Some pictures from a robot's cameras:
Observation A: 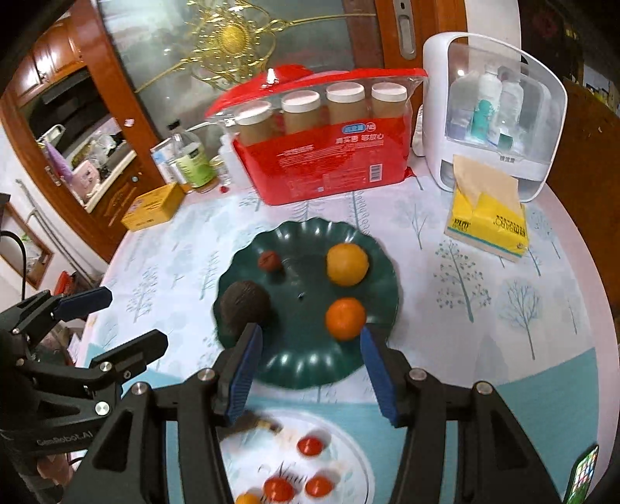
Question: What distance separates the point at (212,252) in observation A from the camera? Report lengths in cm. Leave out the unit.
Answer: 39.9

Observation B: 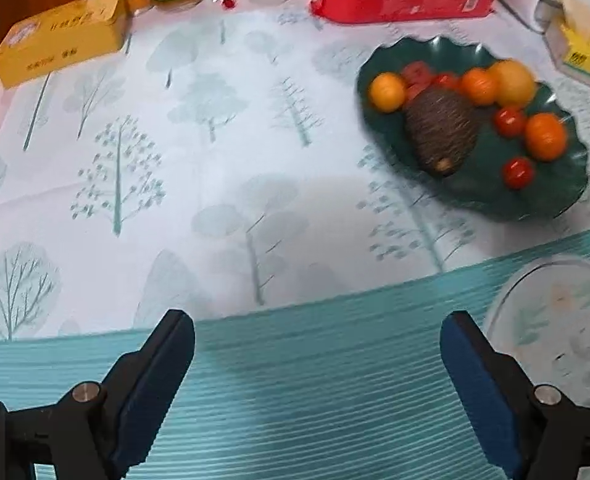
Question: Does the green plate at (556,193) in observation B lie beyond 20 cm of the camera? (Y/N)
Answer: Y

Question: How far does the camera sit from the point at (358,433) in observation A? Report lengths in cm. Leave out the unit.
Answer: 20.7

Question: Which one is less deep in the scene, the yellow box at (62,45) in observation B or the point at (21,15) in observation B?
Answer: yellow box at (62,45) in observation B

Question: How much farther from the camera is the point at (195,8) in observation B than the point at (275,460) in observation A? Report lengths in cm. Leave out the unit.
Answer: 23.0

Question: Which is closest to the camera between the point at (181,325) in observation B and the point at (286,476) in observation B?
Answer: point at (181,325) in observation B

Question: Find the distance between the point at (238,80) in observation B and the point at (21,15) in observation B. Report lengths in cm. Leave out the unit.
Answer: 48.2

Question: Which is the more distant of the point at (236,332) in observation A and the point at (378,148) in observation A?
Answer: point at (378,148) in observation A

